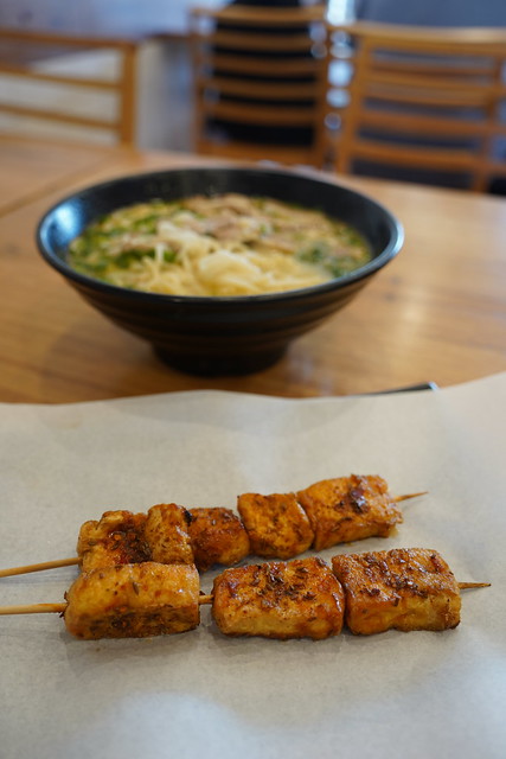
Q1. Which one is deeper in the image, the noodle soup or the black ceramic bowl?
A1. The noodle soup

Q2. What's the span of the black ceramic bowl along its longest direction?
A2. 17.8 cm

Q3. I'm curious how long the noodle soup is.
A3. 17.4 cm

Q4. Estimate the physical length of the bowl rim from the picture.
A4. 18.6 cm

